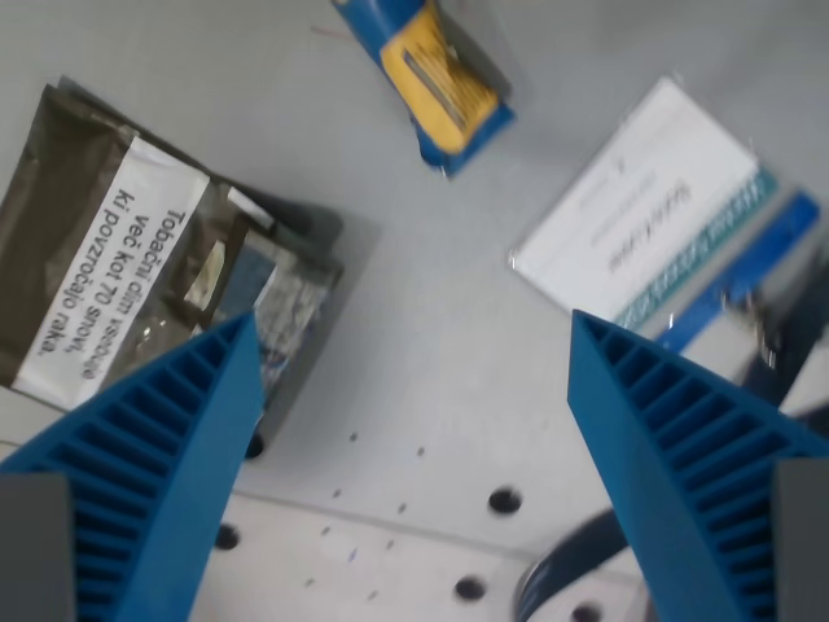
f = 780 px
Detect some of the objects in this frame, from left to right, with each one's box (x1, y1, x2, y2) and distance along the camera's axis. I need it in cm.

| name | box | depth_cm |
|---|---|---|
| blue yellow packet | [333, 0, 514, 176] | 31.1 |
| dark blue lanyard | [655, 193, 820, 352] | 36.9 |

